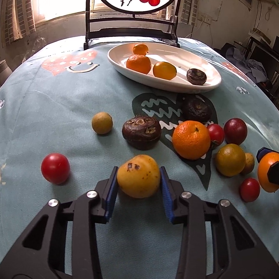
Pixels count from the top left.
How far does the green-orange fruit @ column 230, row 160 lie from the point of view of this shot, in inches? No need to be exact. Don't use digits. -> five inches
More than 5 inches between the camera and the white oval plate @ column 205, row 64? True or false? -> true
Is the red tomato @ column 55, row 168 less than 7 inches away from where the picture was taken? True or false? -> true
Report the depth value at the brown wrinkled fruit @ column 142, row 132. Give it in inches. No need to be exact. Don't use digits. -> five inches
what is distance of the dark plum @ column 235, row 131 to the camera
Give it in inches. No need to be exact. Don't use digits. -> six inches
